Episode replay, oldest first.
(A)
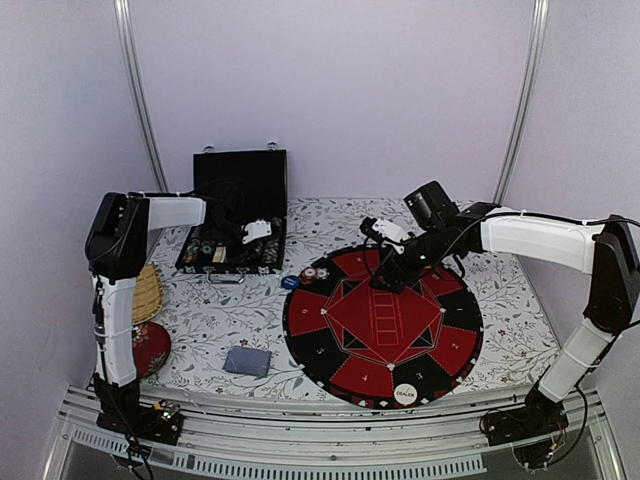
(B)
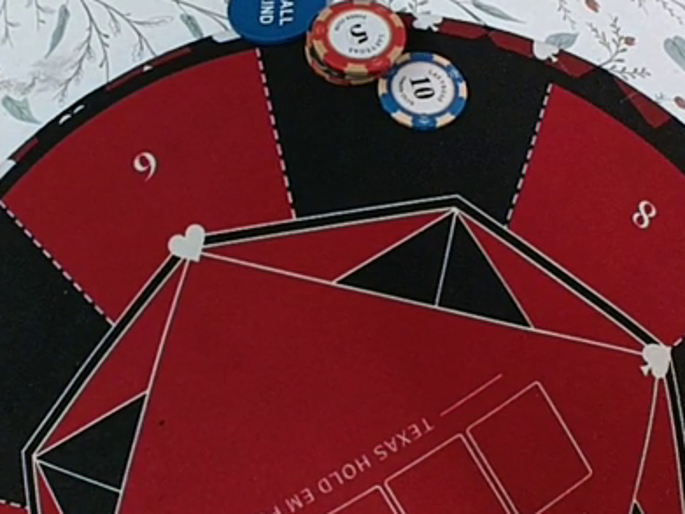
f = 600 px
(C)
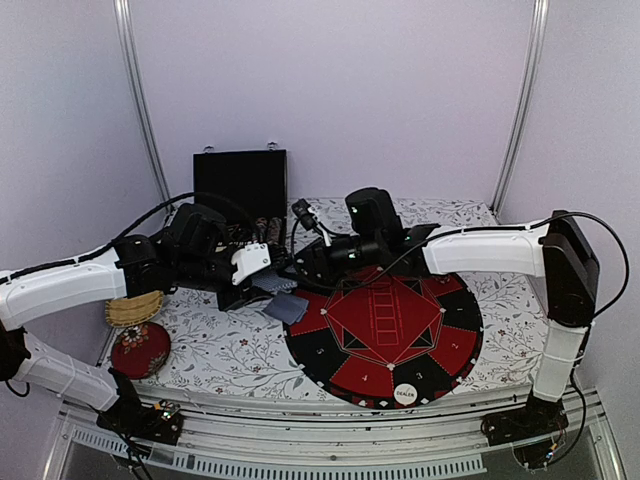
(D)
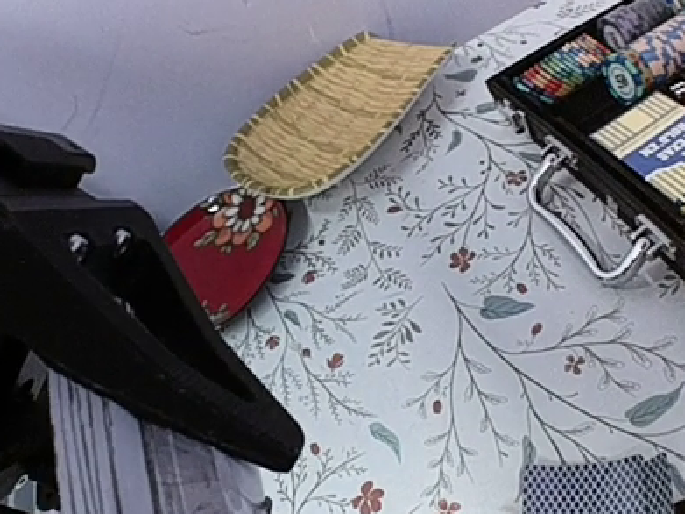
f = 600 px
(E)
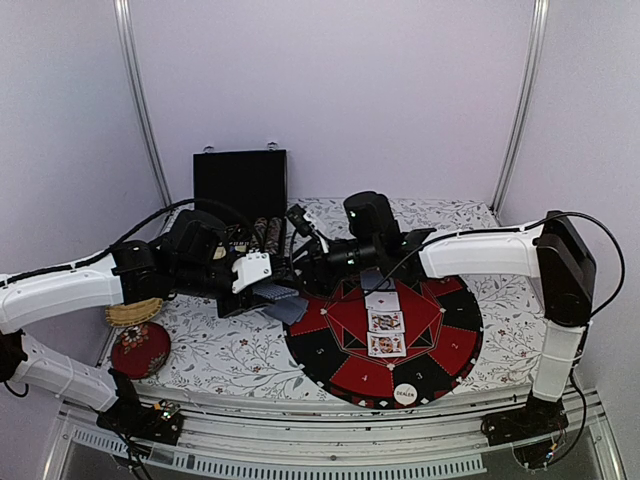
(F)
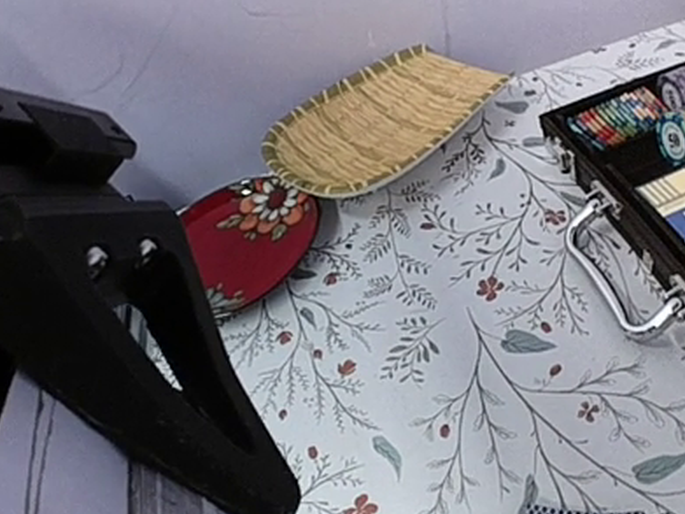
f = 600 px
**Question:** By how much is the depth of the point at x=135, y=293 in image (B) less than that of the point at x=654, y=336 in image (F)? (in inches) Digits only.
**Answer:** 3

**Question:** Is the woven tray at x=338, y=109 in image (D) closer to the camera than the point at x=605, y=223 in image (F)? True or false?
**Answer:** false

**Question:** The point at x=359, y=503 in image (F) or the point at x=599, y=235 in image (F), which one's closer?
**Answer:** point at x=359, y=503 in image (F)

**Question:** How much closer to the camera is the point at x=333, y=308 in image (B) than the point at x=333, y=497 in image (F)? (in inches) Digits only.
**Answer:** 3

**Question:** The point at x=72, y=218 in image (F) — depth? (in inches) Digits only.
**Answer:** 4

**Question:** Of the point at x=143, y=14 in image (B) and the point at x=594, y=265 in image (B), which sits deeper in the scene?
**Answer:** point at x=143, y=14 in image (B)

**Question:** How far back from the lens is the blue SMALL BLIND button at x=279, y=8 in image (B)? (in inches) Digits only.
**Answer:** 11

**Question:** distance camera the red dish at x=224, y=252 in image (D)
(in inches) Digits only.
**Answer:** 19

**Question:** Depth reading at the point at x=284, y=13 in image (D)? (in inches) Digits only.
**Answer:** 22

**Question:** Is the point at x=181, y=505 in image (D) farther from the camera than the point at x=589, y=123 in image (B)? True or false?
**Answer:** false

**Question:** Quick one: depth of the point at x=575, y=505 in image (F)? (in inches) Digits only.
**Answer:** 10

